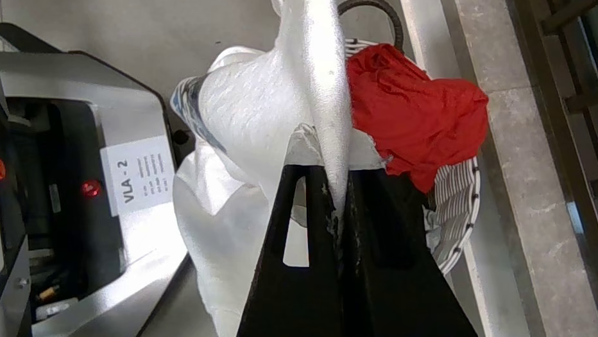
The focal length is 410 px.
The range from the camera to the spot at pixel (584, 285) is 62.2 cm.
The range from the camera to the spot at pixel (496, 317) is 75.1 cm.
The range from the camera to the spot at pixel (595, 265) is 60.7 cm.
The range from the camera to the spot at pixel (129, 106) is 63.9 cm.
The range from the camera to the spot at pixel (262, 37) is 92.0 cm.
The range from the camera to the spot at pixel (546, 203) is 64.2 cm.
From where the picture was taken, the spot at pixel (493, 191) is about 67.4 cm away.
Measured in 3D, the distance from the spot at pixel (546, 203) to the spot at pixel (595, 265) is 10.6 cm.
